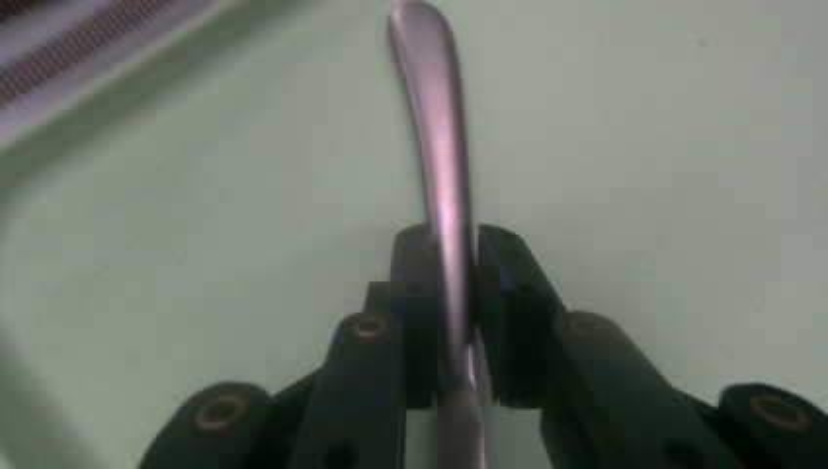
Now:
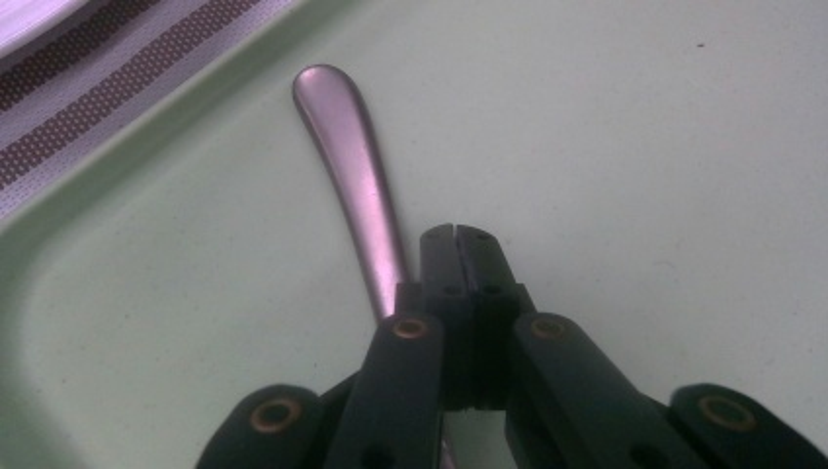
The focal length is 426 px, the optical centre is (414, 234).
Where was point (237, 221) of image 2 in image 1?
[226, 178]
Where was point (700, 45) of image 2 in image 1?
[701, 43]
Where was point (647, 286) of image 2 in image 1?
[627, 275]
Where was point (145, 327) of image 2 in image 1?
[126, 278]
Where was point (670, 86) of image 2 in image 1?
[669, 82]
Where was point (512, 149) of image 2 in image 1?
[510, 129]
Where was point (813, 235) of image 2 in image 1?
[785, 238]
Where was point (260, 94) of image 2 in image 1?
[258, 49]
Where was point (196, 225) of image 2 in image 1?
[184, 179]
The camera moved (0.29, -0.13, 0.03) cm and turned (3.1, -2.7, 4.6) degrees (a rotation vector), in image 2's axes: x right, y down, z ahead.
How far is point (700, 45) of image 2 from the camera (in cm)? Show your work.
In image 1: (701, 43)
Lens distortion: small
With the camera's turn undone = (701, 43) rotated by (-3.1, 2.7, -4.6) degrees = (708, 41)
Shift in x = 708 - 700 = 8 px, too small to triangulate
Estimated depth ≈ 13.7 cm
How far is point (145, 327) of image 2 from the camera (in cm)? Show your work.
In image 1: (126, 278)
Lens distortion: small
With the camera's turn undone = (126, 278) rotated by (-3.1, 2.7, -4.6) degrees = (157, 322)
Shift in x = 157 - 145 = 12 px
Pixels from centre = 157 - 414 = -257 px
Depth = (focal length * move right - pixels from centre * move ahead) / shift = (426 * 0.29 - (-257) * 0.03) / 12 = (123.54 - (-7.71)) / 12 = 131.25 / 12 = 10.9 cm
